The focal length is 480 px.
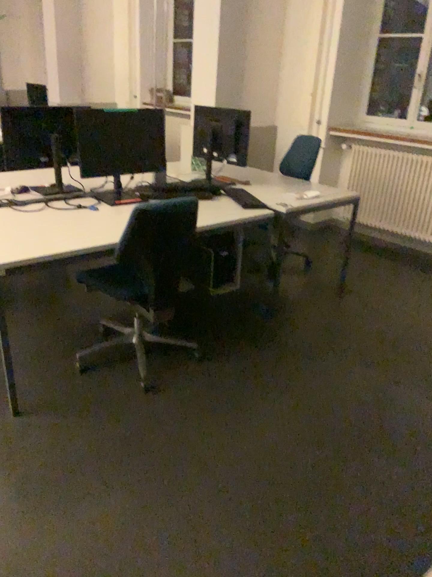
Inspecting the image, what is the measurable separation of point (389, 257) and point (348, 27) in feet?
7.02

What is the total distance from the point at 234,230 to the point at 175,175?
0.79 metres

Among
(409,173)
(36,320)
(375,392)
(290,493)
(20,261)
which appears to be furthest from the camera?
(409,173)

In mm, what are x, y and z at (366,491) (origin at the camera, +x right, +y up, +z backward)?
(590, -813, -1861)

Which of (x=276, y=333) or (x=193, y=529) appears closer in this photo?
(x=193, y=529)

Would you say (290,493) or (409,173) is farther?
(409,173)

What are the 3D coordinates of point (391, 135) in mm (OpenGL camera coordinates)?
(1653, 1375, -4480)

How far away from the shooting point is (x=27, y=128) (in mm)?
2768

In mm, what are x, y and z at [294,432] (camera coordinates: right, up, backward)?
(358, -675, -2148)

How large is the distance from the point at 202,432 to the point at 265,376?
562mm

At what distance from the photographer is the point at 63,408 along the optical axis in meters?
2.22

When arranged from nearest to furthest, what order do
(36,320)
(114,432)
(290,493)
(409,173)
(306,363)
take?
(290,493), (114,432), (306,363), (36,320), (409,173)

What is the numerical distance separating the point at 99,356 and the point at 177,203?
3.15 feet

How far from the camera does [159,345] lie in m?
2.74

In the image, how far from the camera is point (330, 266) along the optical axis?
4.05 meters

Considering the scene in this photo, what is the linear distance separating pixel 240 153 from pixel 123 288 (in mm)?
1465

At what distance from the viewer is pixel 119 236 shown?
7.21 feet

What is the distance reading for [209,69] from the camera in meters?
4.40

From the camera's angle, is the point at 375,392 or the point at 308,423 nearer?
the point at 308,423

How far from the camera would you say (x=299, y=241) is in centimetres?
464

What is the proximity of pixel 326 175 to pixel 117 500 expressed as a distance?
3.92 m

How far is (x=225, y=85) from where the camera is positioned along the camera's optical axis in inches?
173

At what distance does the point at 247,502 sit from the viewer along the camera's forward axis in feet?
5.83
